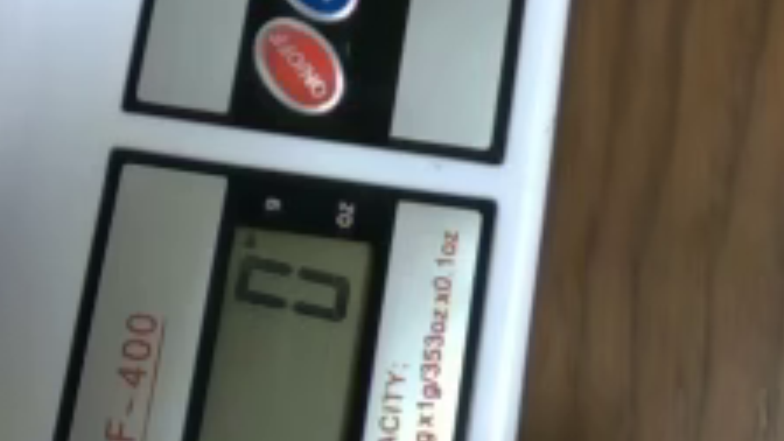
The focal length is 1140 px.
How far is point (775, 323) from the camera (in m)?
0.175
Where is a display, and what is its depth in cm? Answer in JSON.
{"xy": [288, 320], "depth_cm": 16.1}
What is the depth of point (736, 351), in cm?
17.5
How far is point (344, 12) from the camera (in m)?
0.171
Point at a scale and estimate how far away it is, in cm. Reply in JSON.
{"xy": [89, 351], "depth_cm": 15.9}
